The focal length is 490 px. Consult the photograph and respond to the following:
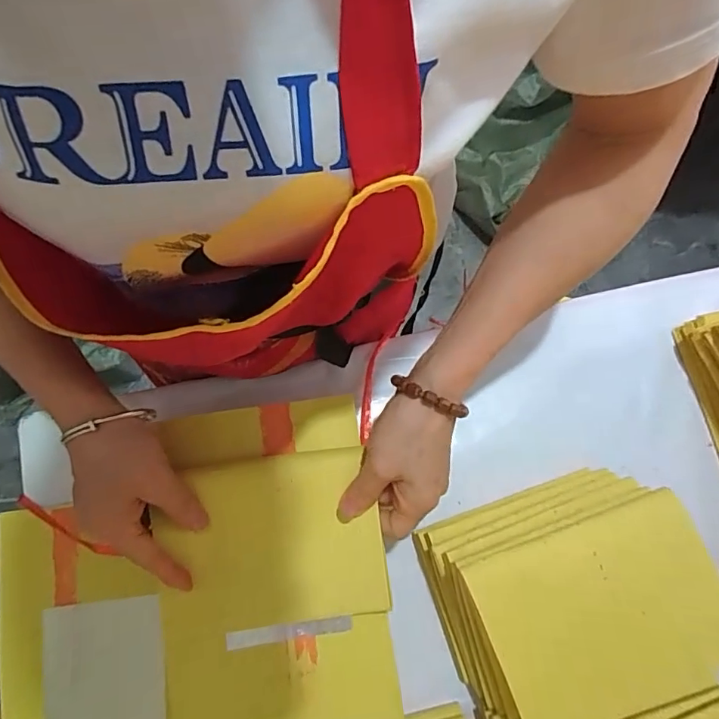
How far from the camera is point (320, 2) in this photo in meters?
0.151

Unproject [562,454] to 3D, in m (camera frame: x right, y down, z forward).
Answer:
(0.175, 0.084, 0.433)

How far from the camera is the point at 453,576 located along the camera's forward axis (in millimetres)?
336

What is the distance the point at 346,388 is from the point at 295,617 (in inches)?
7.12

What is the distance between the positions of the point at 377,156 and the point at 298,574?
0.278 meters

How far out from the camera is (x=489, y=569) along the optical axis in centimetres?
31.8

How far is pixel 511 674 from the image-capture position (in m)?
0.301

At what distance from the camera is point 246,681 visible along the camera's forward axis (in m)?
0.321

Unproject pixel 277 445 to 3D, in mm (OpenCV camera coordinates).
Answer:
(-62, 66, 363)

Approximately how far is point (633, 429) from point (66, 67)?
44.3cm

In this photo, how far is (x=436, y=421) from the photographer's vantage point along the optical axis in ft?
1.001

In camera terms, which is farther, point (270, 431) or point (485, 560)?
point (270, 431)

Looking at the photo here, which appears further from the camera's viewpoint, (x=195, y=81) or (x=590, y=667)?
(x=590, y=667)

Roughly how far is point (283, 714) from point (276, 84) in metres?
0.365

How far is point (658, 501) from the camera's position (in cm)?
33.3

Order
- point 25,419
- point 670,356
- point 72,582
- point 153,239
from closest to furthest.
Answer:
1. point 153,239
2. point 72,582
3. point 25,419
4. point 670,356

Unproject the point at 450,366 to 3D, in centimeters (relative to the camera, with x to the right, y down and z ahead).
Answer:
(5.4, 0.5, 30.2)

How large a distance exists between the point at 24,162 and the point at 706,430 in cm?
50.8

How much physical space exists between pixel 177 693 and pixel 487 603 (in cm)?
21.6

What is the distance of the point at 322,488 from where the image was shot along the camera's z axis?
0.342 metres

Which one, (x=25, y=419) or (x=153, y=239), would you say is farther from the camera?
(x=25, y=419)

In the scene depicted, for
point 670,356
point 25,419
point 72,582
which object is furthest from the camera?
point 670,356

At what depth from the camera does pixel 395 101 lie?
160 millimetres
